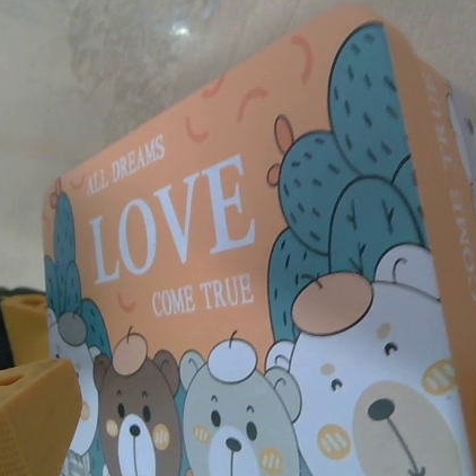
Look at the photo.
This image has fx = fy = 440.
**How long is the teal cactus seen at (x=364, y=104), measured along its longest visible side? Tell me briefly.**
The longest side of the teal cactus seen at (x=364, y=104) is approximately 31 mm.

**depth of the teal cactus seen at (x=364, y=104)
Tell me briefly.**
The teal cactus seen at (x=364, y=104) lies at roughly 93 mm from the camera.

